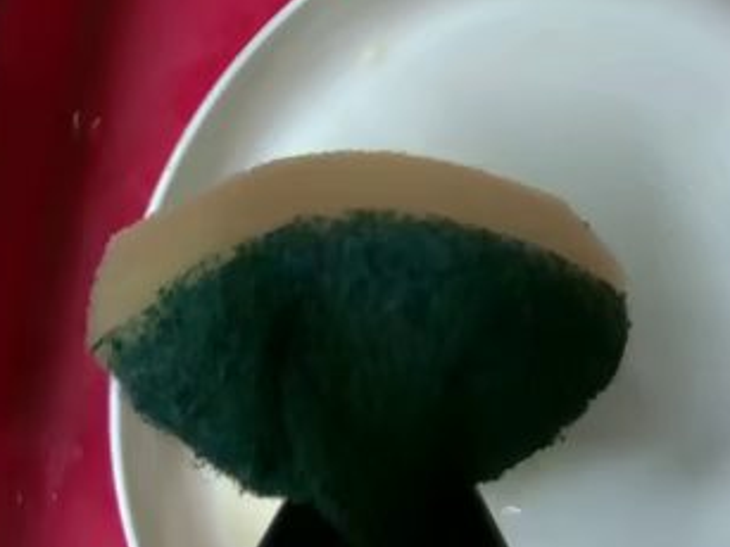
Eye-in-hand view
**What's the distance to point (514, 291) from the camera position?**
Approx. 7.0 cm.

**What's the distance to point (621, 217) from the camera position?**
Approx. 16.8 cm.

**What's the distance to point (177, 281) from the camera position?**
Approx. 7.0 cm.

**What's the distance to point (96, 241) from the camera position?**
Approx. 14.4 cm.

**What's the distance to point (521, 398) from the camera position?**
Approx. 7.5 cm.

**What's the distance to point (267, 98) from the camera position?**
Approx. 14.8 cm.

